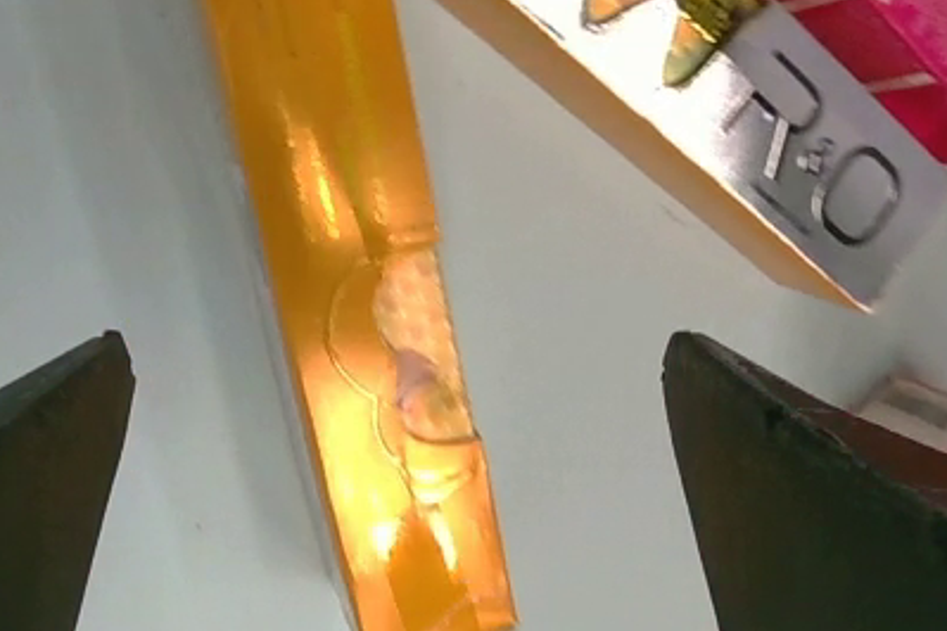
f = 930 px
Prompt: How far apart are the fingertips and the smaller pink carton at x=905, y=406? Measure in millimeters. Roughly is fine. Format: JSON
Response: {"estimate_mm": 228}

